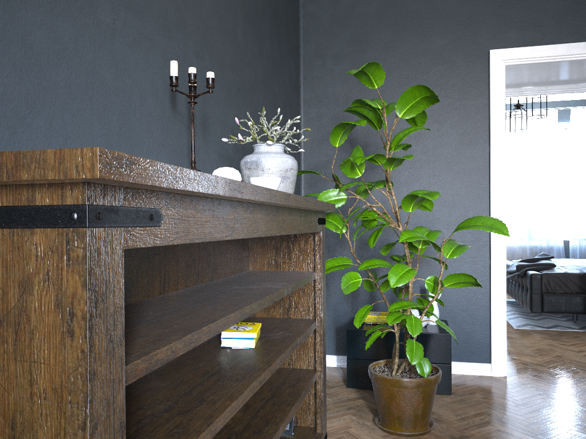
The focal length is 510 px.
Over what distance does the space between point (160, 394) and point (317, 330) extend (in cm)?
112

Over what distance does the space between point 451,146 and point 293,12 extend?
150 cm

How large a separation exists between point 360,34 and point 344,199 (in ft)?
5.46

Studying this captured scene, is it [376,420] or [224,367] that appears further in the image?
[376,420]

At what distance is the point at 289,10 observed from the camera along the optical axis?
141 inches

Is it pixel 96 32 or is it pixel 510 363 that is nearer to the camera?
pixel 96 32

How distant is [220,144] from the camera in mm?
2283

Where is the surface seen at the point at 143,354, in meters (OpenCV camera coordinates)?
(-0.26, 0.22, 0.90)

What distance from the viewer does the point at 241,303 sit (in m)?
1.46

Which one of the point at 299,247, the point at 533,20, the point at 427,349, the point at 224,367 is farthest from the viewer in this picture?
the point at 533,20

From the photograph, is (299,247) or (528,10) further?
(528,10)

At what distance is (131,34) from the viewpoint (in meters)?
1.57

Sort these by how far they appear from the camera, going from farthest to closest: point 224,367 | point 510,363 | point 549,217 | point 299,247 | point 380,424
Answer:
point 549,217 > point 510,363 > point 380,424 > point 299,247 > point 224,367

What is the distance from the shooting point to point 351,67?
149 inches

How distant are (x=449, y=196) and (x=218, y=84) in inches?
80.3

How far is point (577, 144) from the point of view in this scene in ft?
24.8

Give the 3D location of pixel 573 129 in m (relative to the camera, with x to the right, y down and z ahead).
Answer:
(4.18, -1.47, 7.58)

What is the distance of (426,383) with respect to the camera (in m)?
2.51

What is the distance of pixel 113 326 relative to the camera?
2.39 feet

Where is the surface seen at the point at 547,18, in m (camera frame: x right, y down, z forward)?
(1.74, -1.43, 3.48)

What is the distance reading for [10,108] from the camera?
109 cm

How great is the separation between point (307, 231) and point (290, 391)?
2.24ft

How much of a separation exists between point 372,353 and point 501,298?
103 cm
